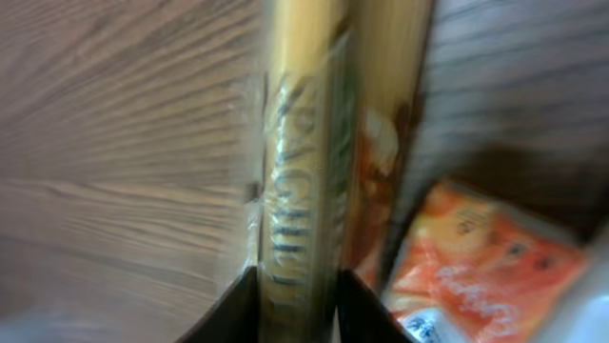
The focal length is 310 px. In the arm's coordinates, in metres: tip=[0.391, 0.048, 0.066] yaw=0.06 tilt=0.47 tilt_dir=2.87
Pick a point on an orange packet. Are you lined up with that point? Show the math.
Orange packet: at (491, 265)
Going straight down, the gripper lands at: (301, 283)
Offset right in the image ≈ 0.054 m
Offset up in the image ≈ -0.003 m
Image right, in the arm's axes = (cos(yaw), sin(yaw)) = (cos(0.06), sin(0.06)) = (0.998, 0.060)
Image up, in the arm's axes = (-sin(yaw), cos(yaw)) = (-0.060, 0.998)
Move = offset right × image right + offset up × image up = 0.054 × (0.998, 0.060) + (-0.003) × (-0.060, 0.998) = (0.054, 0.000) m
Target = tip + move = (0.391, 0.048) + (0.054, 0.000) = (0.445, 0.048) m
Length of the move = √(0.054² + 0.000²) = 0.054 m
Lined up (within 0.02 m)? 0.054 ≥ 0.02, so no
